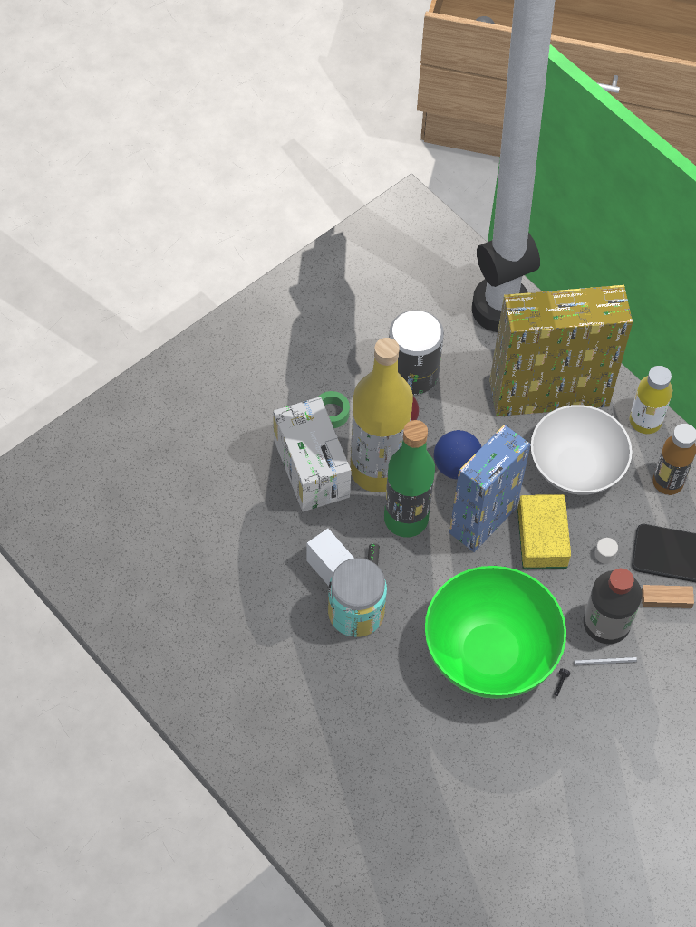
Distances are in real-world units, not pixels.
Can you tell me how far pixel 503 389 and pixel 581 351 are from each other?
125 millimetres

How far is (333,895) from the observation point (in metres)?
2.26

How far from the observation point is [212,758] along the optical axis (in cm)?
234.3

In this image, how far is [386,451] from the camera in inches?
96.02

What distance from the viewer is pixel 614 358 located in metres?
2.50

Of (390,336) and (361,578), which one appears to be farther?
(390,336)

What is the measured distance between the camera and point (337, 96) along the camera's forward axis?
3925mm

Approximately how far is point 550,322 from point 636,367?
67.2 centimetres

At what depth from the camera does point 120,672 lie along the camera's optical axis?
2397mm

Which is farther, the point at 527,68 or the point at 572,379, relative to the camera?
the point at 572,379

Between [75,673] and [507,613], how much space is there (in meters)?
1.09

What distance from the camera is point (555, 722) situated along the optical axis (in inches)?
93.59

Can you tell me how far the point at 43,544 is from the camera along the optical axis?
2.48 m

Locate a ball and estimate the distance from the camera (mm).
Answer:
(455, 452), 2496 mm

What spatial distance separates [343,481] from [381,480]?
0.179 feet

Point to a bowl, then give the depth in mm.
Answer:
(495, 632), 2433 mm

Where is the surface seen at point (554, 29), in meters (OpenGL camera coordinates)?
(0.384, 0.808, -3.482)

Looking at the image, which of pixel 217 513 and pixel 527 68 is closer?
pixel 527 68

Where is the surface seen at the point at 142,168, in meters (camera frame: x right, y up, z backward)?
(-0.419, 0.602, -3.819)
